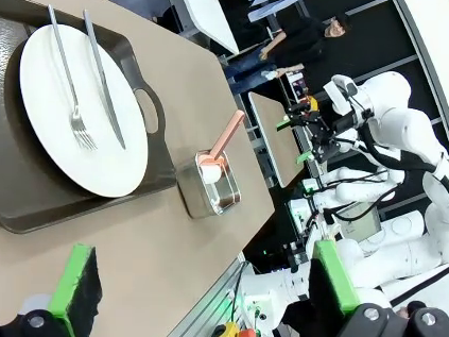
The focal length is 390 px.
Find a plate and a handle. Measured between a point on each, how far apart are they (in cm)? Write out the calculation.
Plate: at (109, 170), depth: about 51.2 cm
Handle: at (239, 115), depth: about 76.1 cm
Gap across the image: about 22.1 cm
Depth gap = 76.1 - 51.2 = 24.9 cm
Total distance = sqrt(gap across the image^2 + depth gap^2) = sqrt(22.1^2 + 24.9^2) = 33.3 cm
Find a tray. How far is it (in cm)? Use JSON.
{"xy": [32, 197], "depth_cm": 38.8}
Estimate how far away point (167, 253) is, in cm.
59.7
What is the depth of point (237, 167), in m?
1.080
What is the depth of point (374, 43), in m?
4.638
